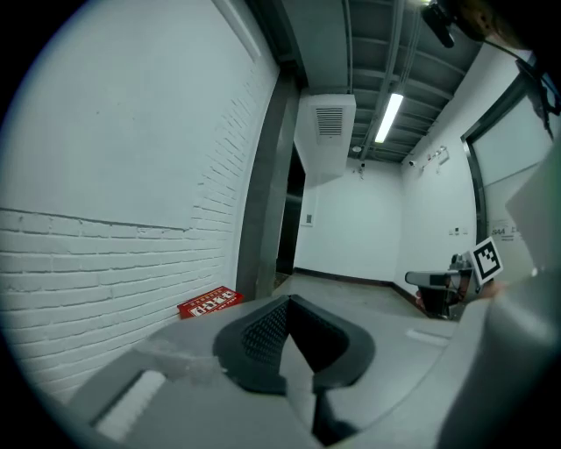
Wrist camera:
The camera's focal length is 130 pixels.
Operator: Tell me how far into the scene the box at pixel 210,303 sits, measured from the camera. I need it in m.
Robot: The z-distance from the camera to the box at pixel 210,303 is 0.63m.
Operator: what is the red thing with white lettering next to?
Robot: the white brick wall
Operator: Does the camera see point 341,138 at a greater distance than point 304,166?
Robot: no
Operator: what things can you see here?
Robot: a black gripper, a red item with white lettering, a white brick wall, a ceiling light, a vent, and a second device with a black and white square marker.
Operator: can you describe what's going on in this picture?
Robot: it's a fisheye view from a gripper in a white-walled room or hallway, with another marked device off to the right.
